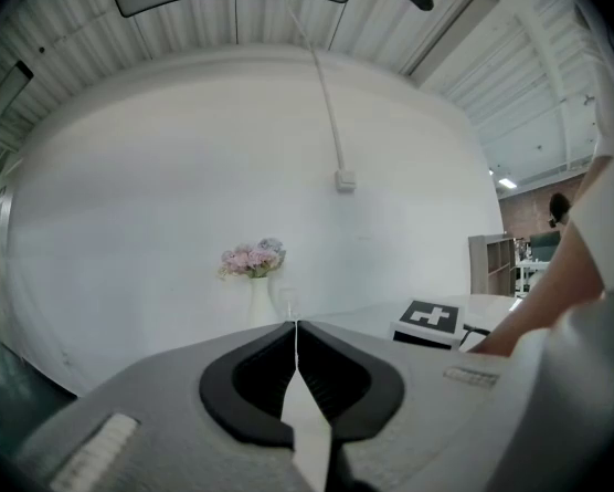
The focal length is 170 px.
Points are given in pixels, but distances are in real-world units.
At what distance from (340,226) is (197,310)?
69.2cm

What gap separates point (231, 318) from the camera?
589 millimetres

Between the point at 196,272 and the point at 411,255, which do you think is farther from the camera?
the point at 411,255

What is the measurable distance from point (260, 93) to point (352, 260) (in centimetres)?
100.0

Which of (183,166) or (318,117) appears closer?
(183,166)

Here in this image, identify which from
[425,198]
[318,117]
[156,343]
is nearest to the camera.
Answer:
[156,343]

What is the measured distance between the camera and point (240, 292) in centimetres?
60.7

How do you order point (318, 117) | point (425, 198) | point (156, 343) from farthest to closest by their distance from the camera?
point (425, 198), point (318, 117), point (156, 343)

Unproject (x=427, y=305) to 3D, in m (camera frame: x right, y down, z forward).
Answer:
(0.129, 0.064, 0.154)

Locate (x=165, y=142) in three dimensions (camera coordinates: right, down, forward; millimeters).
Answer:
(-678, -499, 558)

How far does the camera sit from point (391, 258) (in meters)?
0.773

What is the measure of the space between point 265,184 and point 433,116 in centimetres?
158.7

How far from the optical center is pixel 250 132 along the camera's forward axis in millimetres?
659

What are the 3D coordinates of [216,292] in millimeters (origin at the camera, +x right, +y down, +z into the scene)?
(-347, 183, 585)

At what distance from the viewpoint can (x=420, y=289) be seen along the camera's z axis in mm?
806

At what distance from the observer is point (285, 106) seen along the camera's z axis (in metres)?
0.711

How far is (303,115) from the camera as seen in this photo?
0.729m

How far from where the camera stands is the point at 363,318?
602 mm

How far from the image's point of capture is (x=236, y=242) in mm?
618

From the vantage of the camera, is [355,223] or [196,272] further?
[355,223]

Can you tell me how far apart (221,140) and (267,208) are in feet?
1.310

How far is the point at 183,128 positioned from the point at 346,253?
3.234ft

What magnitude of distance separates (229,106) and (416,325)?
1.056 metres
